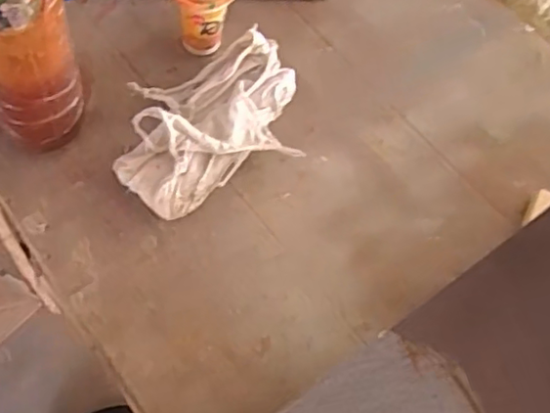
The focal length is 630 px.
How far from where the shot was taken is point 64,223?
58.5cm

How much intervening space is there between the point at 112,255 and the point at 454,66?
17.16 inches

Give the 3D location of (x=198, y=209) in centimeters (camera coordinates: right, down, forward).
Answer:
(-7.7, 0.4, 61.4)

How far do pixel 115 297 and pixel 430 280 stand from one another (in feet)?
0.965

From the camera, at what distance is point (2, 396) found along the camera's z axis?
1231 mm

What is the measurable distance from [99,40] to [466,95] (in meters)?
0.409

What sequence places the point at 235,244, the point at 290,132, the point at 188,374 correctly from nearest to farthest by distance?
the point at 188,374 < the point at 235,244 < the point at 290,132

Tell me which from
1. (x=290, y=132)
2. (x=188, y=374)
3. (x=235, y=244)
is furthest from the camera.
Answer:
(x=290, y=132)

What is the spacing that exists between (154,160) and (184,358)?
7.43 inches

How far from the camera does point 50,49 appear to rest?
492 mm

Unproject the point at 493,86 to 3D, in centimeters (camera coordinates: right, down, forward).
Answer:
(23.5, -13.1, 72.0)

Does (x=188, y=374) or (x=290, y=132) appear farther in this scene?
(x=290, y=132)

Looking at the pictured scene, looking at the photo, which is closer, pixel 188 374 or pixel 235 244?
pixel 188 374

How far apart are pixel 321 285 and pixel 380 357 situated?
0.106 metres

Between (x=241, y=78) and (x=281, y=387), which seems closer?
(x=281, y=387)

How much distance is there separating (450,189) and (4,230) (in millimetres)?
630

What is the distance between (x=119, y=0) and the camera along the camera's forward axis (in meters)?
0.711

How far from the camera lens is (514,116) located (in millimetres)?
704

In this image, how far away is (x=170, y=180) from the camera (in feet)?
1.908

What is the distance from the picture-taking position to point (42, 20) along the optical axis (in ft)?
1.512

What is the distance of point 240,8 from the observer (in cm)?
72.1

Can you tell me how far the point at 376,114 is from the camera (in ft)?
2.286

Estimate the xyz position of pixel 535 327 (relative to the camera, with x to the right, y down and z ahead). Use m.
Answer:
(0.230, 0.108, 0.598)
